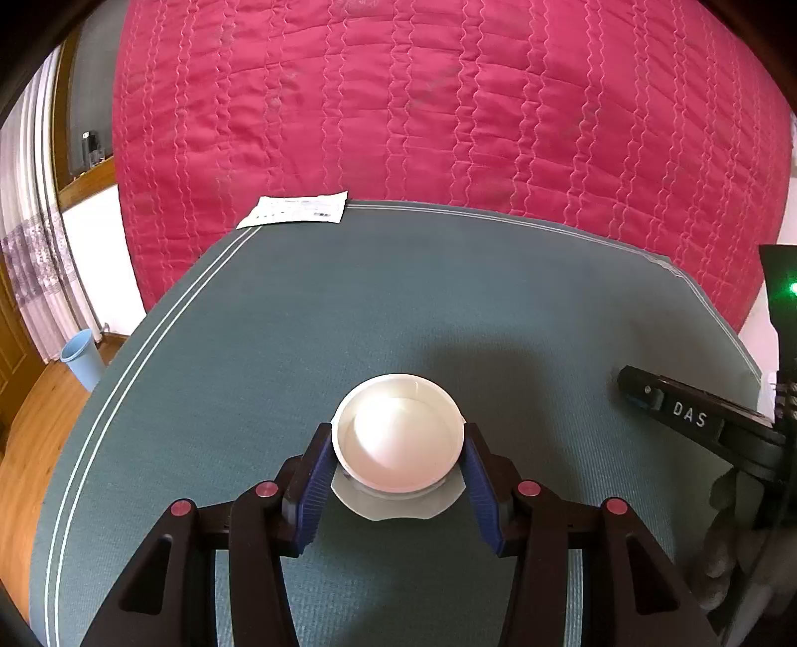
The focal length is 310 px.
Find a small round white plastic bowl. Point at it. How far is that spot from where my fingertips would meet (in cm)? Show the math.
Where the fingertips would meet: pixel (399, 429), depth ≈ 13.1 cm
Small round white plastic bowl: pixel (397, 427), depth ≈ 11.4 cm
Ahead = object depth - fingertip depth = 11.4 - 13.1 = -1.7 cm
Right of the fingertips ≈ -0.1 cm
Down from the fingertips ≈ -0.5 cm
Distance = √(ahead² + right² + down²) = √((-1.7)² + (-0.1)² + (-0.5)²) = 1.8 cm
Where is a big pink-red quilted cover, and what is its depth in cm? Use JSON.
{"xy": [635, 171], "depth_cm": 34.5}
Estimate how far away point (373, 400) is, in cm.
12.1
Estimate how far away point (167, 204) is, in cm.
43.2
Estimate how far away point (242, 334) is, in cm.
20.4
